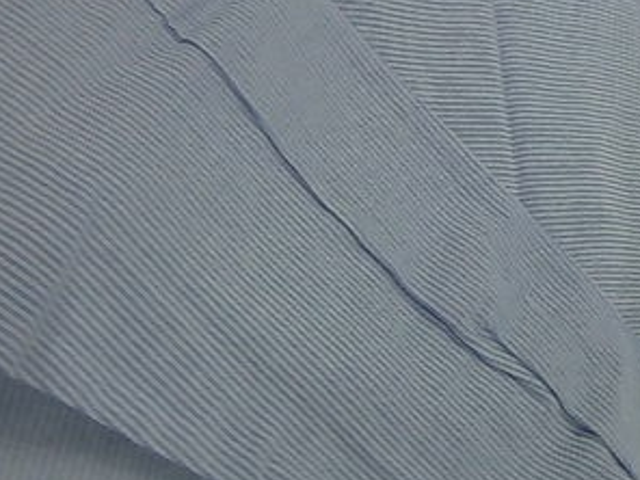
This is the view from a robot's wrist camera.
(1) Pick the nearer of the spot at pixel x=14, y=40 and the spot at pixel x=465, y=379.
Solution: The spot at pixel x=14, y=40 is closer.
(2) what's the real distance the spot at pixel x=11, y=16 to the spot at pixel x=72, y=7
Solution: They're about 1.9 cm apart.
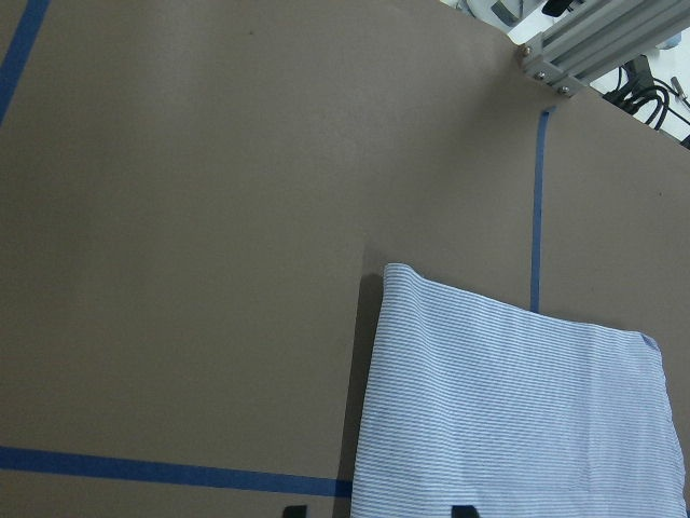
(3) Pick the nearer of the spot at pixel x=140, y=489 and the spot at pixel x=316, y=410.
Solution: The spot at pixel x=140, y=489 is closer.
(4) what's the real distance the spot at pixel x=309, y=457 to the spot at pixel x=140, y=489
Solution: They're about 9.6 cm apart.
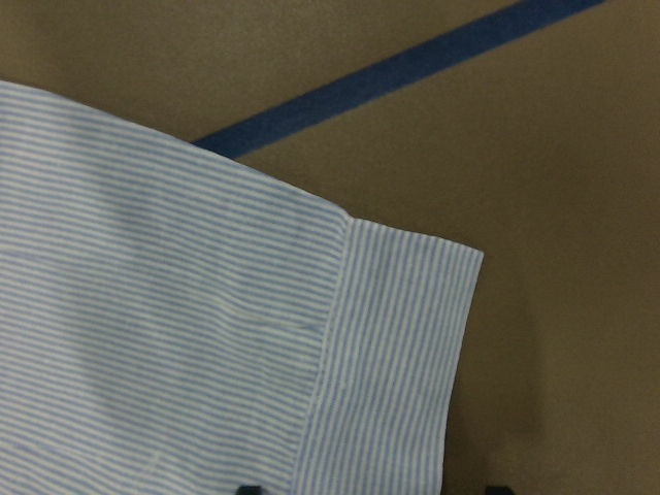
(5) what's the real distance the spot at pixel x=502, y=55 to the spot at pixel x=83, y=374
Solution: They're about 17.0 cm apart.
